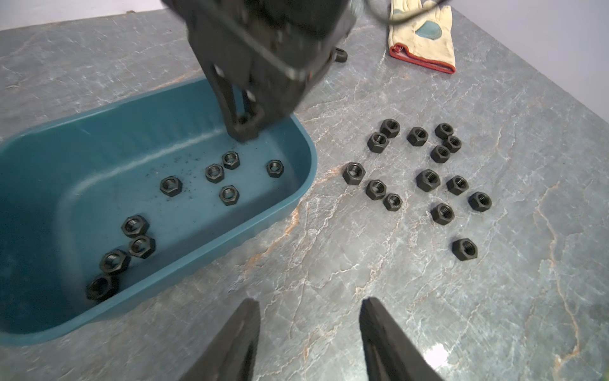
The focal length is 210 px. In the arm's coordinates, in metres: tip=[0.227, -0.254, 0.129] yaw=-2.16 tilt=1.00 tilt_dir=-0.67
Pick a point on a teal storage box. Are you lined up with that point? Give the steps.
Teal storage box: at (83, 168)
Where the gripper would land, going straight down: (290, 314)
Gap right in the picture ≈ -0.213 m
Gap up in the picture ≈ 0.117 m
Picture right, in the arm's axes = (cos(yaw), sin(yaw)) = (cos(-2.16), sin(-2.16)) = (-0.556, -0.831)
Picture up, in the arm's axes = (-sin(yaw), cos(yaw)) = (0.831, -0.556)
Move = gap right * picture right + gap up * picture up = -0.213 * (-0.556, -0.831) + 0.117 * (0.831, -0.556) = (0.216, 0.112) m
Goal = tip + move = (0.227, -0.254) + (0.216, 0.112) = (0.443, -0.142) m
Distance to move = sqrt(0.216^2 + 0.112^2) = 0.243 m
Lined up (within 0.02 m)? 0.243 >= 0.02, so no
